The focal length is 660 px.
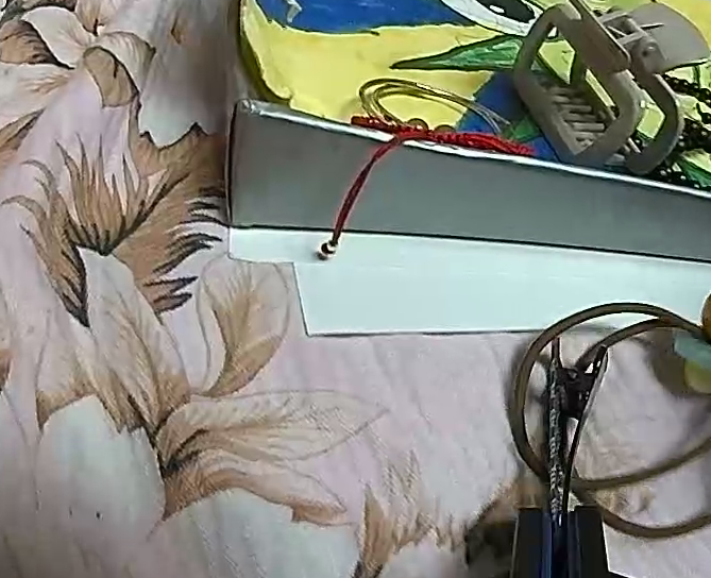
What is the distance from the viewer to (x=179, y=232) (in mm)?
154

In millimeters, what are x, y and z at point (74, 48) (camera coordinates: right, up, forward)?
(-99, 80, 195)

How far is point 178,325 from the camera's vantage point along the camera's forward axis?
138 mm

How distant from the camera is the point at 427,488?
0.403 feet

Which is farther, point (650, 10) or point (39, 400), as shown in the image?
point (650, 10)

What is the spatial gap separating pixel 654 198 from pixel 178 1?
6.48 inches

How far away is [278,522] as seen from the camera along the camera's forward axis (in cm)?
11.4

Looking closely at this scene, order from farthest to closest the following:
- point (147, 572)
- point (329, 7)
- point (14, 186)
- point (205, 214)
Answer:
1. point (329, 7)
2. point (205, 214)
3. point (14, 186)
4. point (147, 572)

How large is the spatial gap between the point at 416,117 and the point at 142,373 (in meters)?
0.117

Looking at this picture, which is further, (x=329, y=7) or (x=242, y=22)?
(x=329, y=7)

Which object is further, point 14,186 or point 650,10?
point 650,10

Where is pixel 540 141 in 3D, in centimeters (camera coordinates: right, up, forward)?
(5.9, 4.9, 20.5)

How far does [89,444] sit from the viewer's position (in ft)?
0.378

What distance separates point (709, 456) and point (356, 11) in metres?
0.195

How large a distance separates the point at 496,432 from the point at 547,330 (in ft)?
0.108

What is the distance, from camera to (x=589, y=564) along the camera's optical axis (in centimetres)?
9.3

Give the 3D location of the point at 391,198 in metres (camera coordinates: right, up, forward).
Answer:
(0.008, 0.021, 0.155)

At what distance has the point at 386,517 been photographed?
0.118 m

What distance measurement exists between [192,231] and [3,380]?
0.059m

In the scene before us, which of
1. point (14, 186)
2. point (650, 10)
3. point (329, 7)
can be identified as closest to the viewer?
point (14, 186)

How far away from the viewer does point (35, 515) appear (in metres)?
0.104

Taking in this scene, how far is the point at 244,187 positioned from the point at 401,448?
0.069 metres

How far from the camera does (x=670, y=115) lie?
18.2 cm
